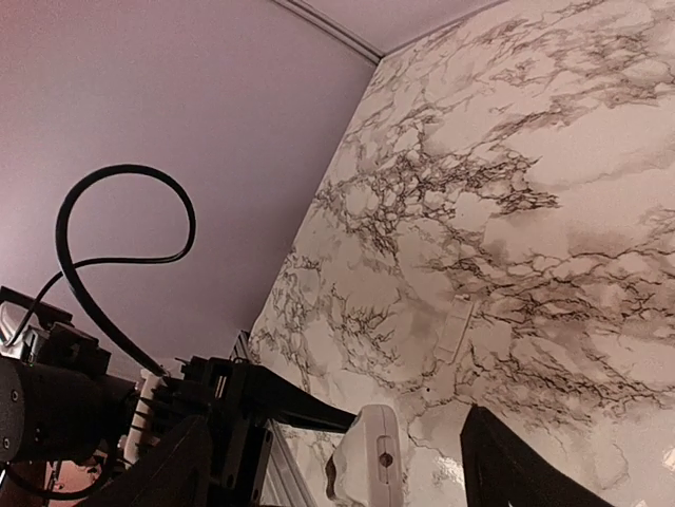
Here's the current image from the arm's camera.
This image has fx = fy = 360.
### When you look at this picture and think about how far things are from the camera, which would you say is nearer, pixel (394, 321) or pixel (429, 392)?
1: pixel (429, 392)
2: pixel (394, 321)
1

### How far is pixel (429, 161) from me, looking through this camera?
1: 22.8 centimetres
2: 43.2 centimetres
2

### At what distance from the camera does pixel (85, 277) appear?
1: 143.3 centimetres
2: 66.3 centimetres
3: 30.7 centimetres
2

### the camera and pixel (37, 400) less than 7 centimetres apart?
1: Yes
2: No
2

### How far is pixel (431, 426) from where the picture was taken?
1: 19.4 centimetres
2: 27.4 centimetres
2

